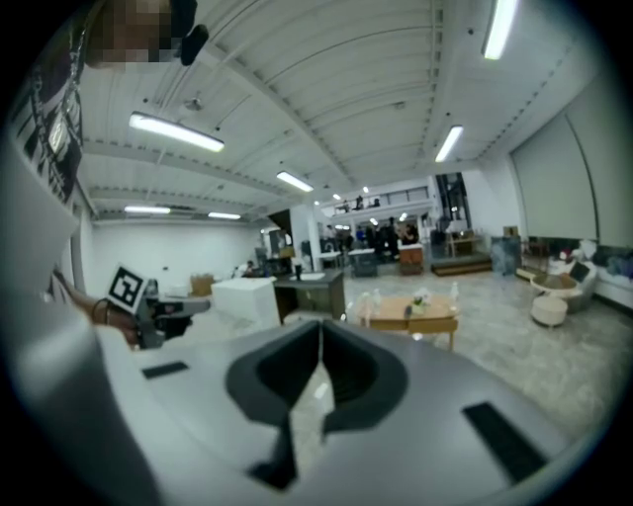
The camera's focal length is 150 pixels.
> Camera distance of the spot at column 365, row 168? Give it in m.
3.4 m
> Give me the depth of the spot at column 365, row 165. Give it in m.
3.3 m
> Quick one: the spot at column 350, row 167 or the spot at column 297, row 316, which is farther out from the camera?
the spot at column 350, row 167
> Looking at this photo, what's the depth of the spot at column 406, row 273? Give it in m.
3.8 m
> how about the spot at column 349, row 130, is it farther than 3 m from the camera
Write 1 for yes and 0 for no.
0
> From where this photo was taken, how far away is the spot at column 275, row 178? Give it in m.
3.4 m
